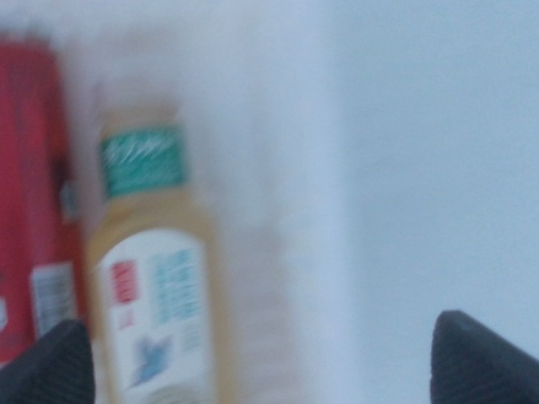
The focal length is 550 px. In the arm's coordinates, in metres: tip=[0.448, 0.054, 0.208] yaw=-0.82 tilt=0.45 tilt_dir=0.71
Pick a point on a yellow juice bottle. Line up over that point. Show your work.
Yellow juice bottle: pixel (150, 307)
Where the gripper would land: (248, 290)
Offset right in the image ≈ -0.042 m
Offset up in the image ≈ 0.001 m
Image right, in the arm's axes = (cos(yaw), sin(yaw)) = (cos(-0.82), sin(-0.82)) = (0.682, -0.731)
Image up, in the arm's axes = (-sin(yaw), cos(yaw)) = (0.731, 0.682)
Move = offset right × image right + offset up × image up = -0.042 × (0.682, -0.731) + 0.001 × (0.731, 0.682) = (-0.028, 0.031) m
Target = tip + move = (0.448, 0.054) + (-0.028, 0.031) = (0.420, 0.085) m
Distance to move = √((-0.028)² + 0.031²) = 0.042 m
Lined up before the move (within 0.02 m)? 0.042 ≥ 0.02, so no
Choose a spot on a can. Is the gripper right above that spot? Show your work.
Can: pixel (9, 205)
Where the gripper would land: (248, 290)
Offset right in the image ≈ -0.104 m
Offset up in the image ≈ 0.047 m
Image right, in the arm's axes = (cos(yaw), sin(yaw)) = (cos(-0.82), sin(-0.82)) = (0.682, -0.731)
Image up, in the arm's axes = (-sin(yaw), cos(yaw)) = (0.731, 0.682)
Move = offset right × image right + offset up × image up = -0.104 × (0.682, -0.731) + 0.047 × (0.731, 0.682) = (-0.037, 0.108) m
Target = tip + move = (0.448, 0.054) + (-0.037, 0.108) = (0.411, 0.162) m
Distance to move = √((-0.037)² + 0.108²) = 0.114 m
Lined up (within 0.02 m)? 0.114 ≥ 0.02, so no
